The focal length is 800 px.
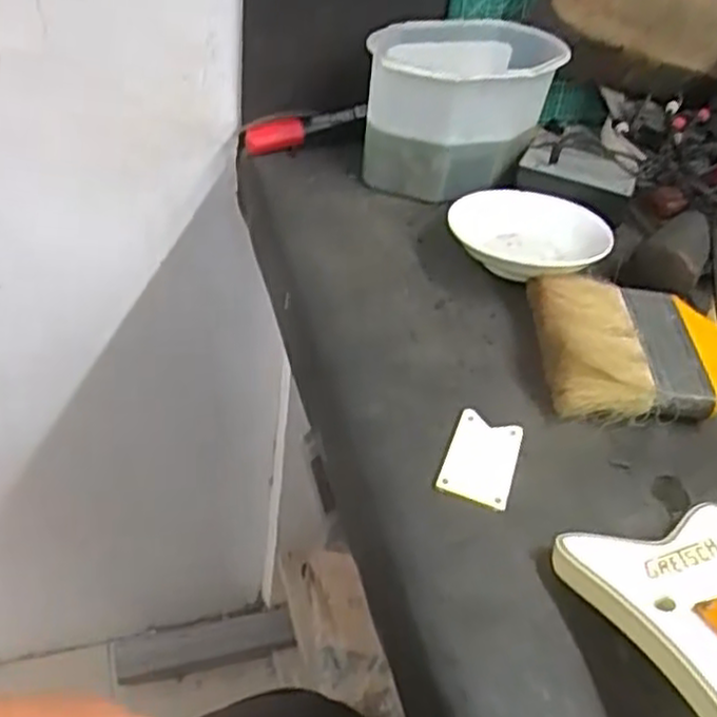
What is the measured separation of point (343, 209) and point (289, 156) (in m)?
0.077

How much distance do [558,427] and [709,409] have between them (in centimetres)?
8.4

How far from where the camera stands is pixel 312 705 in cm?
58.9

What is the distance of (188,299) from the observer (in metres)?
0.716

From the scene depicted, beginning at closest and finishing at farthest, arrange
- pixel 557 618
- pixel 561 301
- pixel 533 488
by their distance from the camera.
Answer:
pixel 557 618 → pixel 533 488 → pixel 561 301

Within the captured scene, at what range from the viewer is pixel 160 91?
557 millimetres

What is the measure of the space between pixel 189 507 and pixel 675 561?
25.73 inches

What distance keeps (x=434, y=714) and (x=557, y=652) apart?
0.198 ft

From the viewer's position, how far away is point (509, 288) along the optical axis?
0.522 metres

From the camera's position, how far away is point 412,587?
36.4 cm

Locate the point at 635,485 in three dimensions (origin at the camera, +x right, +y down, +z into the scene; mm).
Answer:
(143, 66, 415)

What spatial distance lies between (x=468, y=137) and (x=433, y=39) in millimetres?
74

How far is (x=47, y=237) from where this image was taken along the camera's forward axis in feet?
2.062

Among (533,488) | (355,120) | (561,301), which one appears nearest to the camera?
(533,488)

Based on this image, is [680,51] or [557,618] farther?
[680,51]

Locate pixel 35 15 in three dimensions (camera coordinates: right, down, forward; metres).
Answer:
(-0.195, -0.207, 0.484)

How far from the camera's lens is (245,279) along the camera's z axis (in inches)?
28.22

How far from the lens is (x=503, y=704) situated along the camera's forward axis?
33.5cm

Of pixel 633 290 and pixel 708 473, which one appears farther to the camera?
pixel 633 290

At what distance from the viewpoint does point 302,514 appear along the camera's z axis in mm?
902

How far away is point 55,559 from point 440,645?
675 millimetres

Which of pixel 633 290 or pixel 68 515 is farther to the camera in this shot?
pixel 68 515

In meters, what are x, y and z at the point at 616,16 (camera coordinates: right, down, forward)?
(0.185, -0.245, 0.579)
